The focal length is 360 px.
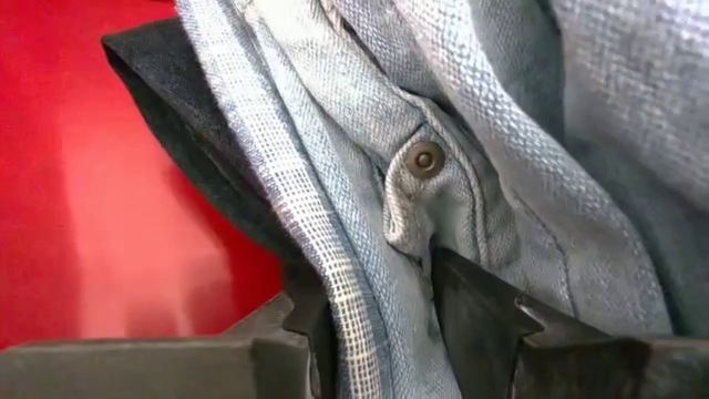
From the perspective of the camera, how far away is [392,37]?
0.277 ft

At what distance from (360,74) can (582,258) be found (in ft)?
0.229

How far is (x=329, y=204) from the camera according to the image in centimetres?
8.4

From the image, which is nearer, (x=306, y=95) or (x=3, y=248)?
(x=306, y=95)

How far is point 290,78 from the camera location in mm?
90

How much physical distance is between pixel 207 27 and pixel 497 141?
0.242 ft

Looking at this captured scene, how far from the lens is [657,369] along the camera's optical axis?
35 mm

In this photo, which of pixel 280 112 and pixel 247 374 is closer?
pixel 247 374

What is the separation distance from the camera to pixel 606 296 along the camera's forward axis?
0.274 ft

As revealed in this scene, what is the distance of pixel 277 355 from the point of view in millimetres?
42

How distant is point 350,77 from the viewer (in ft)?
0.291

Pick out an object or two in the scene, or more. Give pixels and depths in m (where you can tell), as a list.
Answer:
- metal rivet (422, 159): 0.092 m
- dark cloth (189, 132)
- light blue denim (381, 326): 0.084 m

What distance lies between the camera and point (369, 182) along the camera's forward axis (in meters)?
0.096

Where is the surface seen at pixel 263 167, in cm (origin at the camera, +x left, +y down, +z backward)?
(2.1, -0.8, -8.2)

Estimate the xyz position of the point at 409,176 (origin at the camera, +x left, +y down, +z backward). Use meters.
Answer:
(-0.013, -0.007, -0.093)

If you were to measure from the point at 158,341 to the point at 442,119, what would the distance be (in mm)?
77

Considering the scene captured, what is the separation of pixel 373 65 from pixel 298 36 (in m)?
0.020
